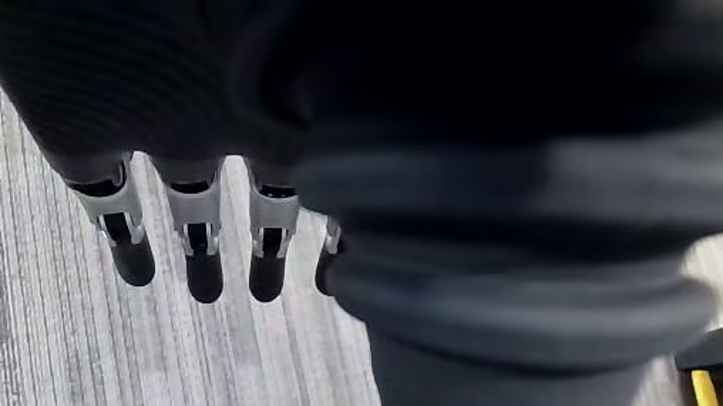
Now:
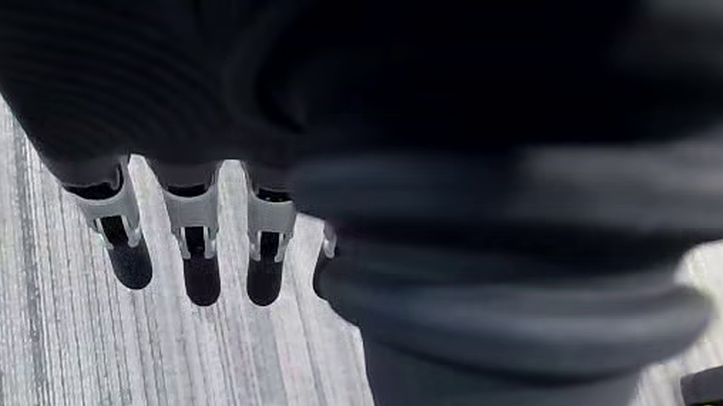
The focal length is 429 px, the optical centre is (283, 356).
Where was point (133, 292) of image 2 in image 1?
[100, 250]
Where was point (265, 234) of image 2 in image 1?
on the gripper
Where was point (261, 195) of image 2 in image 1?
on the gripper
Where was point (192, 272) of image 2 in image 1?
on the gripper
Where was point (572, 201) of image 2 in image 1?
on the gripper
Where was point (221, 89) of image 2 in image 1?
on the gripper
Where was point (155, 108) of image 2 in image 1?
on the gripper
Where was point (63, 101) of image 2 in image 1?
on the gripper
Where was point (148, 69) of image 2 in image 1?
on the gripper
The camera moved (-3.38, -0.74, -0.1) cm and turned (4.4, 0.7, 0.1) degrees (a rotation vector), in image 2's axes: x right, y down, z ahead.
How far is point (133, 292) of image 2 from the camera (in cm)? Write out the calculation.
Same point in image 1: (100, 250)
Lens distortion: small
With the camera's turn undone = (100, 250) rotated by (-4.4, -0.7, -0.1) degrees = (97, 284)
Disparity in x = 97 − 133 = -36 px
Pixels from centre = 97 − 283 = -186 px
Depth = (focal length × move right − pixels from centre × move ahead) ÷ disparity = (429 × (-3.38) − (-186) × (-0.1)) ÷ (-36) = (-1450.02 − 18.6) ÷ (-36) = -1468.62 ÷ (-36) = 40.8 cm
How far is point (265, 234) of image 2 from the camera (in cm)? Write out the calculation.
Same point in image 1: it moves with the camera, so can't triangulate
Depth by eye ≈ 15.9 cm
